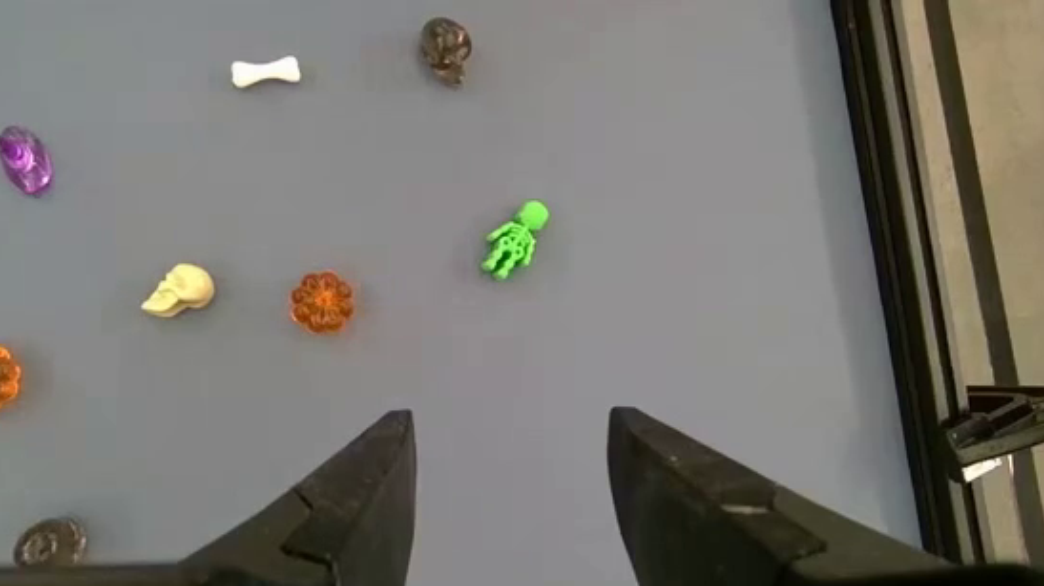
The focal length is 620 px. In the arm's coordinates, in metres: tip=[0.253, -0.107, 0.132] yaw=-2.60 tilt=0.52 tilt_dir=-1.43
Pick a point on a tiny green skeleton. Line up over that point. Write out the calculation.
Tiny green skeleton: pixel (514, 241)
Going straight down, the gripper lands at: (400, 425)
Gap right in the image ≈ 0.042 m
Gap up in the image ≈ 0.074 m
Image right, in the arm's axes = (cos(yaw), sin(yaw)) = (cos(-2.60), sin(-2.60)) = (-0.857, -0.516)
Image up, in the arm's axes = (-sin(yaw), cos(yaw)) = (0.516, -0.857)
Move = gap right * image right + gap up * image up = 0.042 * (-0.857, -0.516) + 0.074 * (0.516, -0.857) = (0.002, -0.085) m
Goal = tip + move = (0.253, -0.107) + (0.002, -0.085) = (0.255, -0.192) m
Length of the move = sqrt(0.002^2 + (-0.085)^2) = 0.085 m
Lined up already (within 0.02 m)? 0.085 >= 0.02, so no
